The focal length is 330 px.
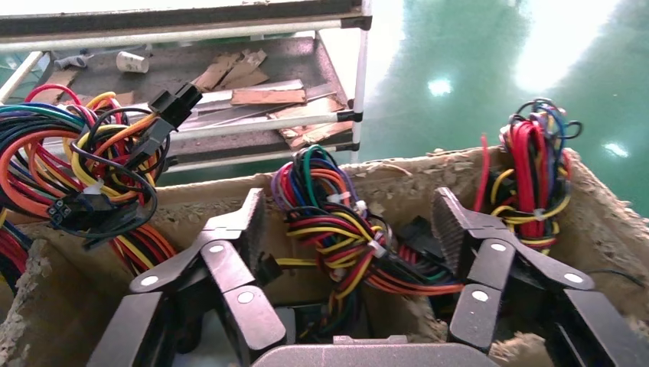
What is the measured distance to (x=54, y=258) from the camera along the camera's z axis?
0.556 feet

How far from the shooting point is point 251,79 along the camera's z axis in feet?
3.943

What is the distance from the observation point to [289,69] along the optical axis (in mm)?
1244

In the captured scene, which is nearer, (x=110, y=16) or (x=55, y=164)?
(x=55, y=164)

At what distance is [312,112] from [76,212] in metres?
0.981

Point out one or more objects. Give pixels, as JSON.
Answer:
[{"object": "power supply", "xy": [345, 222]}]

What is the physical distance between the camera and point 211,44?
1392 millimetres

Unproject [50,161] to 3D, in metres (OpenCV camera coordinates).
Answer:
(-0.114, -0.011, 0.136)

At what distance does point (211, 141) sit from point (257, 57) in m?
0.474

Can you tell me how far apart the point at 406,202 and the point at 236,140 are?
88.8cm

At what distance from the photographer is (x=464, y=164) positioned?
0.626 feet

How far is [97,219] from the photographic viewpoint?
0.134m

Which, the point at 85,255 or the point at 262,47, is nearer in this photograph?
the point at 85,255

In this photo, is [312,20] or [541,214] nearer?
[541,214]

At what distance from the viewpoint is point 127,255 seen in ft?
0.579

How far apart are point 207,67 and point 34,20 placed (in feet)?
2.100

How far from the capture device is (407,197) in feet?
0.645

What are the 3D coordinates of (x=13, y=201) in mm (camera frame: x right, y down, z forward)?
(-117, 5, 124)
